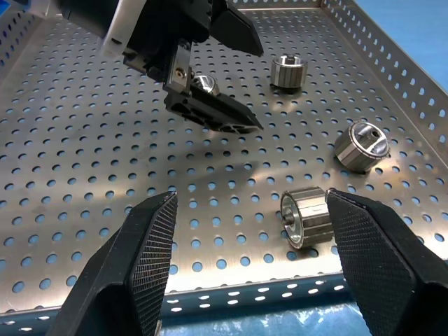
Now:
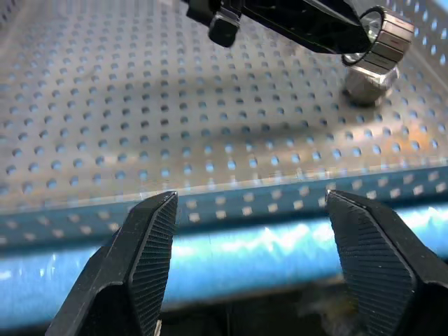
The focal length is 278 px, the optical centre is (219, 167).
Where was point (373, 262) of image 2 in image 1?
on the gripper
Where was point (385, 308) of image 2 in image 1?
on the gripper
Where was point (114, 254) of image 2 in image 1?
on the gripper
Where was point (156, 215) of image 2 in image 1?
on the gripper
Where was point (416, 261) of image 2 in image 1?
on the gripper
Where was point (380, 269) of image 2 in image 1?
on the gripper
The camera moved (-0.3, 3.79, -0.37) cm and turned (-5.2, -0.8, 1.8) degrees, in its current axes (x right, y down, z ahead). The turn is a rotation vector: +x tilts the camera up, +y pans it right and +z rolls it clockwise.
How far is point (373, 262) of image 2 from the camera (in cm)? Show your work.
In image 1: it moves with the camera, so can't triangulate
Depth ≈ 7.4 cm
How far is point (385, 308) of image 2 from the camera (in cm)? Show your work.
In image 1: it moves with the camera, so can't triangulate
Depth ≈ 6.9 cm
